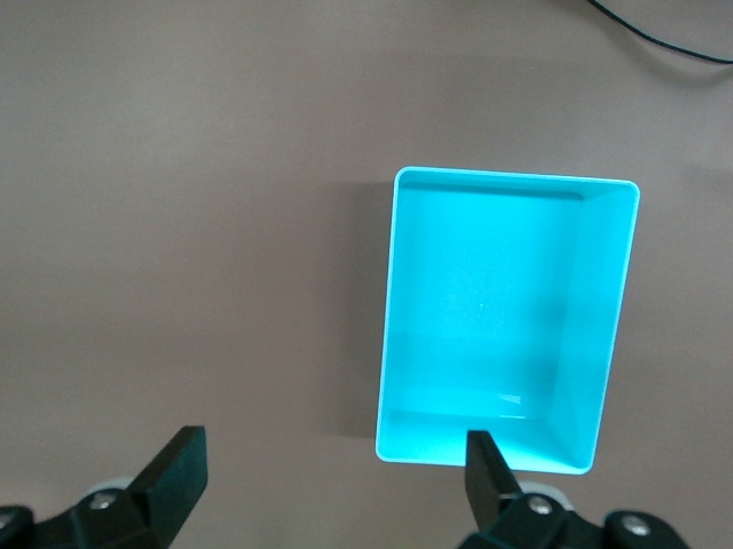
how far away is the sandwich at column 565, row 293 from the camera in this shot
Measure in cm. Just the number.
not in the image
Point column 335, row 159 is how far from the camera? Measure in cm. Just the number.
53.0
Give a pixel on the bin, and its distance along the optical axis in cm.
column 493, row 310, 55.9cm
